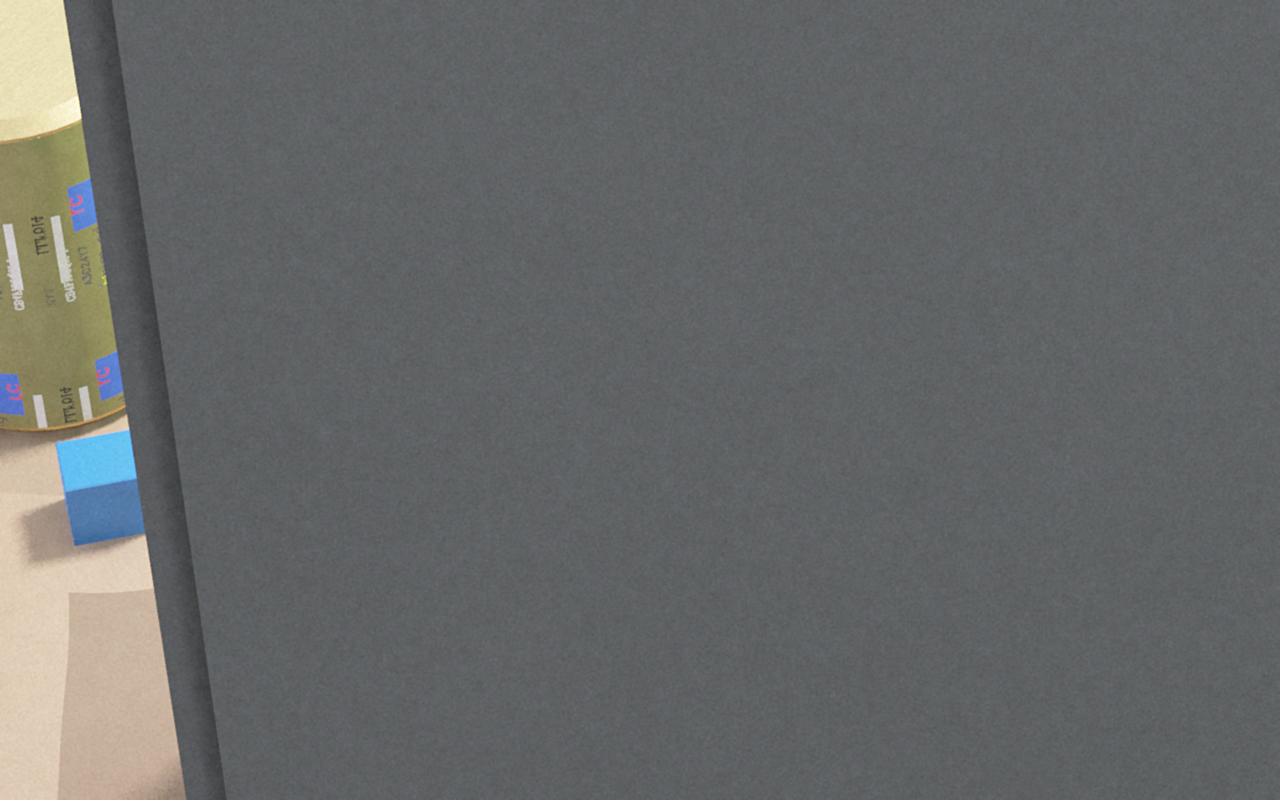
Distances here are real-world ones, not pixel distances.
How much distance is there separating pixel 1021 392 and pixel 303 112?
0.322ft

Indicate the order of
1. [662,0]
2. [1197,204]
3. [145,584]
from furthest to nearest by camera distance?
[145,584], [1197,204], [662,0]

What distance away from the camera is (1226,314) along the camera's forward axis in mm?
431

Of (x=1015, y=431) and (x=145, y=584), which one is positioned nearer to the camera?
(x=1015, y=431)

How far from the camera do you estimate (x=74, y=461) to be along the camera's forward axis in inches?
39.18

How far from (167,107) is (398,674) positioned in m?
0.090

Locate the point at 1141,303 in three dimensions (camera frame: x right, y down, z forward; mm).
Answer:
(59, -11, 428)

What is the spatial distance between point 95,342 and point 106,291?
0.017 m

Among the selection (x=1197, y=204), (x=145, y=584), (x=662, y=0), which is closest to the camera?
(x=662, y=0)

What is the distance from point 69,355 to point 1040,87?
2.118ft

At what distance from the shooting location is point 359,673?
442 millimetres

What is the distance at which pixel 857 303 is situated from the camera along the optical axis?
0.419 m

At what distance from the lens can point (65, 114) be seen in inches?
38.19

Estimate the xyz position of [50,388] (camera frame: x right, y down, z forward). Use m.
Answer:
(-0.166, -0.003, 1.022)

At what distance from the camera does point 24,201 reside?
0.979 m

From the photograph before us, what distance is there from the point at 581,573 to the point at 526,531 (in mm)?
10

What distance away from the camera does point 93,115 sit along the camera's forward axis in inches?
15.24

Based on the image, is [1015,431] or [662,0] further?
[1015,431]

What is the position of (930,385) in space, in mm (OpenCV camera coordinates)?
(34, -2, 430)

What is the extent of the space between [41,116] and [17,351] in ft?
0.254

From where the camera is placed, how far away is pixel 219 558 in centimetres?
42.6

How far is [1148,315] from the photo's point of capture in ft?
1.407

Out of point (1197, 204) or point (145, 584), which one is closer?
point (1197, 204)
